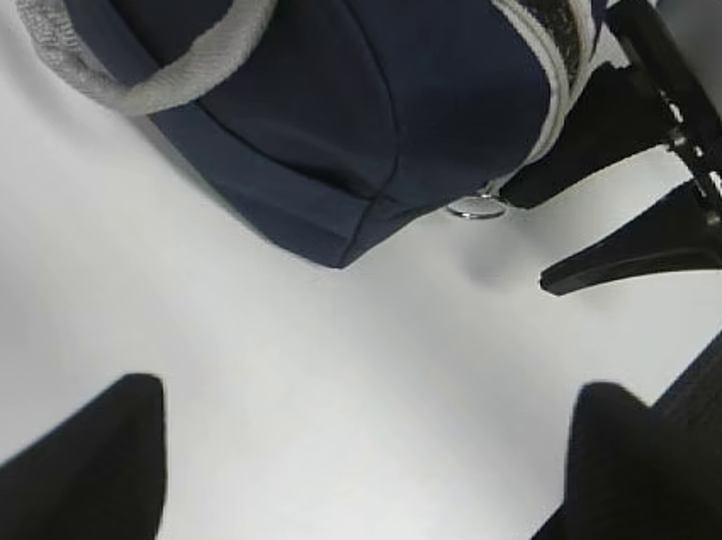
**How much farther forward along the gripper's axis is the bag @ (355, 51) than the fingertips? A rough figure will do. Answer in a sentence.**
The axial distance from the jaws to the bag @ (355, 51) is 4 inches.

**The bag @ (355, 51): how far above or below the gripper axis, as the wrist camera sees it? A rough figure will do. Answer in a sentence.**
In the gripper frame, the vertical correction needed to align with the bag @ (355, 51) is 2 inches up.

